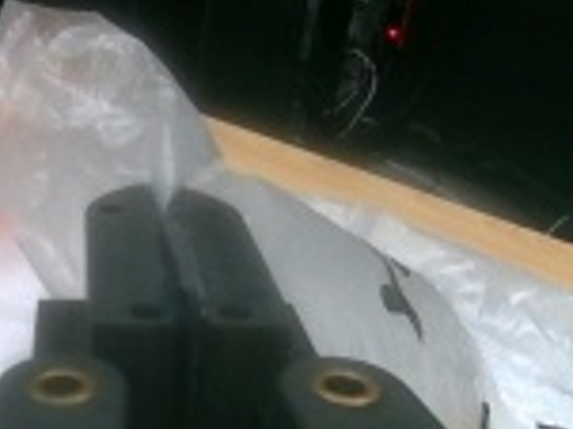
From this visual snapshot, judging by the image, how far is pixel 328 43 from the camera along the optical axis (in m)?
2.00

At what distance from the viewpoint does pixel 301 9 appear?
69.07 inches

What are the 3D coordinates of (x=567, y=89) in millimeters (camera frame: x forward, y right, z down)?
(1803, 533, -246)

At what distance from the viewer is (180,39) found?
5.193ft

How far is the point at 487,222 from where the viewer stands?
1.731 ft

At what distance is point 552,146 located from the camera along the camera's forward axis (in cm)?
184.8

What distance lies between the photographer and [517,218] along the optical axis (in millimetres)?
1849

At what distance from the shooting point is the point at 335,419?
7.1 centimetres

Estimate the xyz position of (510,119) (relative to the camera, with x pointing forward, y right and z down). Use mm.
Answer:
(1913, 456, -200)

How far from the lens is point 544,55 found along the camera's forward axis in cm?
182.3

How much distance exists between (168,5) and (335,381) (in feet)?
5.09

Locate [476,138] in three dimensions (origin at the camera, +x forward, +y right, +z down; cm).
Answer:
(198.7, 40.3, -16.8)

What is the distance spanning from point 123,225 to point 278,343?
0.03 meters

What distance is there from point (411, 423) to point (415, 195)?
484mm

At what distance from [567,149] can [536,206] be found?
13.3 centimetres

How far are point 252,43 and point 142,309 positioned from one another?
5.347 feet

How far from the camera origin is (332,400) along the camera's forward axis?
7.3cm
